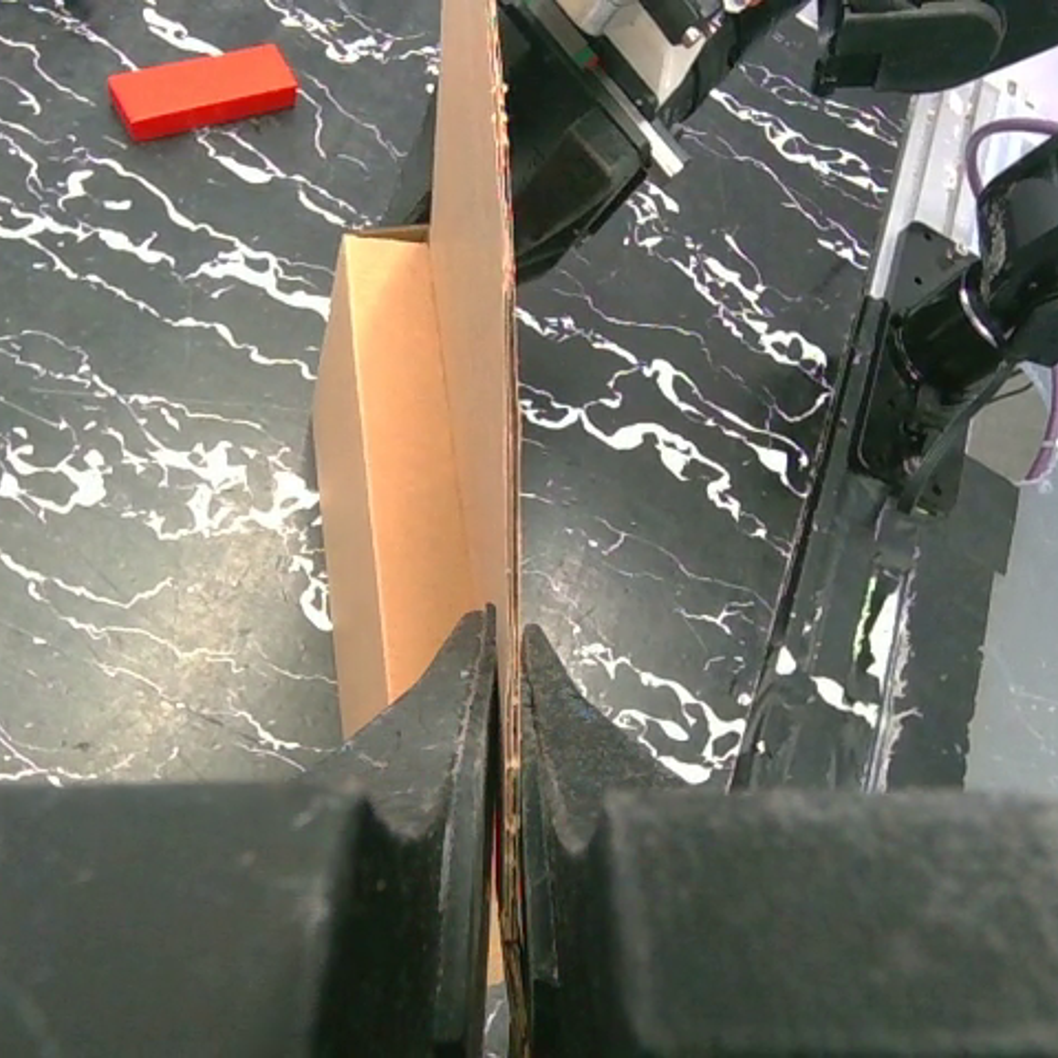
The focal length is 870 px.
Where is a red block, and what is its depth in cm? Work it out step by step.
Location: (175, 98)
Opposite edges: (118, 110), (291, 74)
Size in the image = sqrt((291 - 118)^2 + (110 - 74)^2) = 177 px
True size: about 8.7 cm
Depth = focal length * true size / size in the image = 870 * 8.7 / 177 = 42.8 cm
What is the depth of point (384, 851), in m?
0.04
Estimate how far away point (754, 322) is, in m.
0.50
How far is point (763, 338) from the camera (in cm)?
50.0
